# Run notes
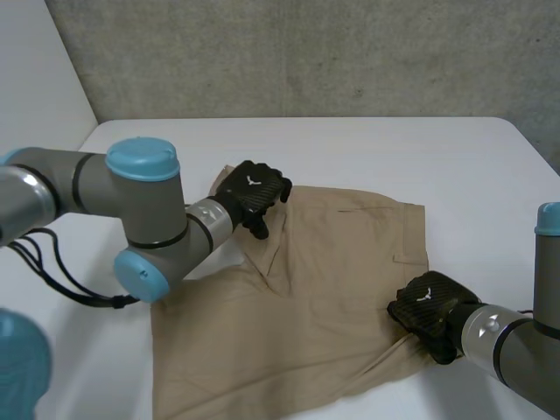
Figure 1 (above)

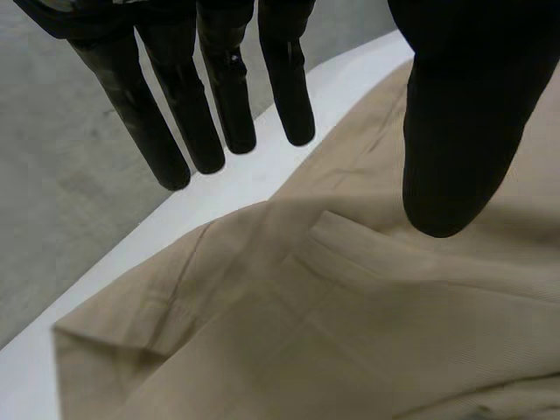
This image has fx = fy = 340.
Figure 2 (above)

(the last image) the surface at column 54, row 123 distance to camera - 0.495 meters
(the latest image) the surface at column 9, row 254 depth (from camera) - 0.456 meters
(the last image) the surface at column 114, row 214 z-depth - 0.548 meters
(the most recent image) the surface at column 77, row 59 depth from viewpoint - 0.516 meters
